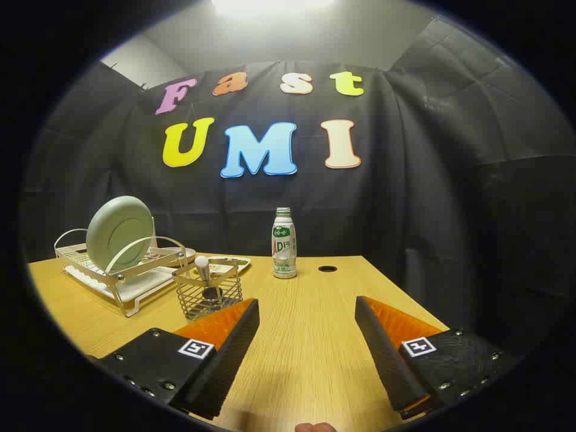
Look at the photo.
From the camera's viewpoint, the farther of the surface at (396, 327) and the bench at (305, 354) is the bench at (305, 354).
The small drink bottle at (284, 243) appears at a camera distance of 0.469 m.
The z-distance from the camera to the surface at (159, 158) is 0.858 m.
